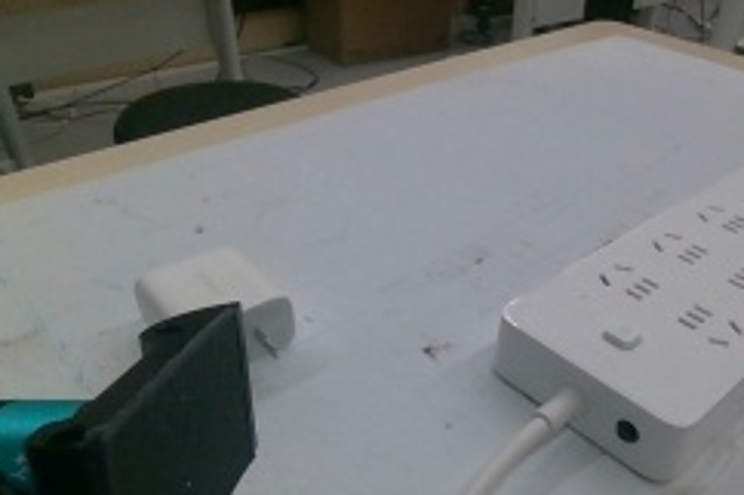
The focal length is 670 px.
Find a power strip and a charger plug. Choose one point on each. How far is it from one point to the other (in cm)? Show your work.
Power strip: at (659, 324), depth ≈ 26.2 cm
Charger plug: at (210, 278), depth ≈ 27.6 cm
Offset across the image ≈ 18.3 cm
Depth offset = 27.6 − 26.2 = 1.4 cm
Total distance = √(offset across the image² + depth offset²) = √(18.3² + 1.4²) = 18.4 cm
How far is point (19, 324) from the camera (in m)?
0.288
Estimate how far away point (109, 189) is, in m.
0.385
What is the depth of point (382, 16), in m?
2.540
